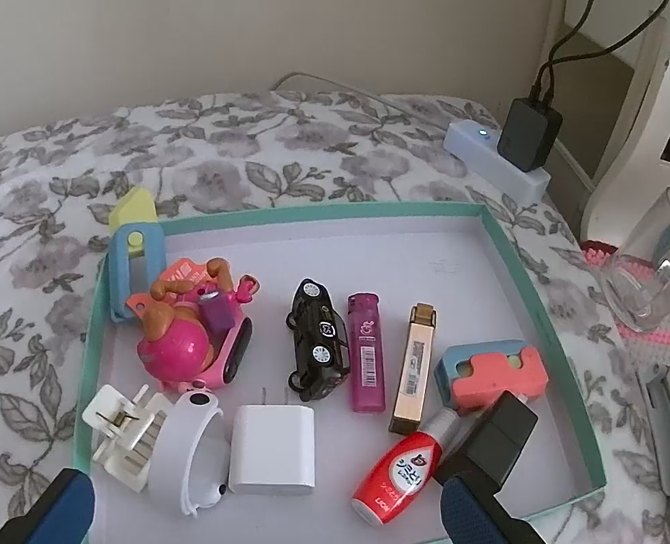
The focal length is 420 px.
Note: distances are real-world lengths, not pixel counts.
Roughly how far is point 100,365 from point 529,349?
0.272 m

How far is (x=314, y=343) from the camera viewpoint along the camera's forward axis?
0.226 metres

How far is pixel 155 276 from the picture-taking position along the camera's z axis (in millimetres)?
256

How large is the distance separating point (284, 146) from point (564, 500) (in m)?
0.389

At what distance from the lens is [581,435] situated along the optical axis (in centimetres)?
21.4

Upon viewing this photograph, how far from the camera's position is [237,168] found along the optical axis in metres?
0.382

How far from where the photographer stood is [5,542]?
0.164 ft

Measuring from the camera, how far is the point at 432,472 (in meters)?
0.201

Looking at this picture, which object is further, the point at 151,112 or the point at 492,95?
the point at 492,95

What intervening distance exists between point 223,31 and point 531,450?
0.556 m

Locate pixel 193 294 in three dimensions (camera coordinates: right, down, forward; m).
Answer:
(-0.080, 0.012, 0.229)

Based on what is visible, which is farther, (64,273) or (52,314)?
(64,273)

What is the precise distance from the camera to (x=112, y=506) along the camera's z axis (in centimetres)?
17.9

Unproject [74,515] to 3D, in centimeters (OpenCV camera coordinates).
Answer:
(-6.0, 5.6, 7.2)

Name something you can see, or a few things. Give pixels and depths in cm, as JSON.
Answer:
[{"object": "black toy car", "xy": [316, 339], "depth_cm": 22.7}, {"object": "magenta lighter", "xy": [364, 347], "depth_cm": 24.9}, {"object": "red-and-white tube", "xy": [397, 468], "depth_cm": 19.2}, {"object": "hot-pink toy scooter", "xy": [188, 339], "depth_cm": 20.2}, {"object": "white charger", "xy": [273, 459], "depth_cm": 18.4}]

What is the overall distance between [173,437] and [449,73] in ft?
1.900

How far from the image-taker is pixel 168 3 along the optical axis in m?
0.432

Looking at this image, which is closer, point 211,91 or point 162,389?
point 162,389
